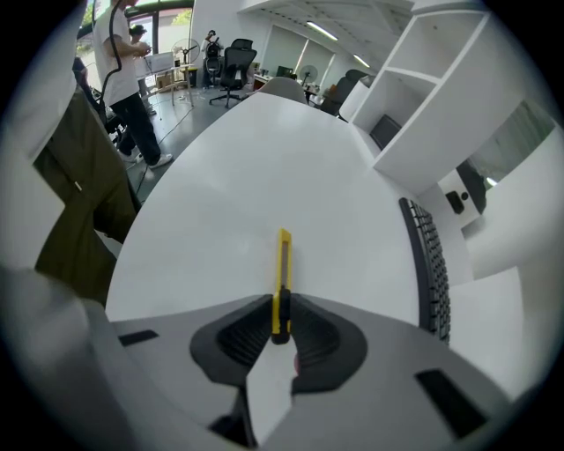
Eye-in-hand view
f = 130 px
Q1. Is there a slim yellow utility knife in view? (yes/no)
A1. yes

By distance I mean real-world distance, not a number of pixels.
Q2. Length of the straight line joining the spot at pixel x=325, y=284 and the spot at pixel x=272, y=300? Roughly is fine.
A2. It comes to 56 mm.

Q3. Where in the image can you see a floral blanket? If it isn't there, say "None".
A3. None

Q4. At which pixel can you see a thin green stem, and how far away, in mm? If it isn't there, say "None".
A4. None

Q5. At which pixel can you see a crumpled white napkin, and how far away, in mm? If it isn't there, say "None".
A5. None

